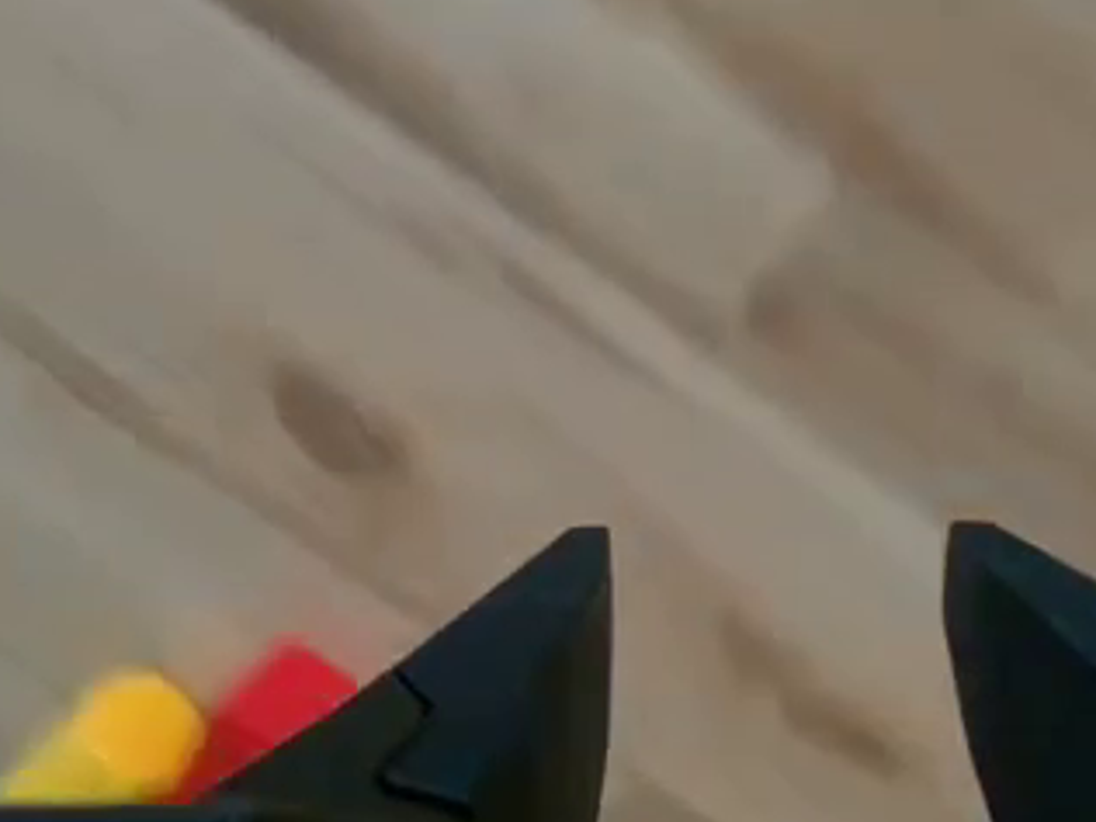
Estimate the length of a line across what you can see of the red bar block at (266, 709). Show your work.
Real span ≈ 3.8 cm
Edges: (189, 771), (327, 661)
Span in pixels = √((327 - 189)² + (771 - 661)²) = 176 px
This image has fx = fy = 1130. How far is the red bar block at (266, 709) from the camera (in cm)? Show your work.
Distance from the camera = focal length × real span / span in pixels = 1130 × 3.8 / 176 = 24.4 cm
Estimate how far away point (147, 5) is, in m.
0.23
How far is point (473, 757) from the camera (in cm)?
6.4
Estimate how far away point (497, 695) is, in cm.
7.2
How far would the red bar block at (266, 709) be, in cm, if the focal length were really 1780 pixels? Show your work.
Distance from the camera = focal length × real span / span in pixels = 1780 × 3.8 / 176 = 38.4 cm
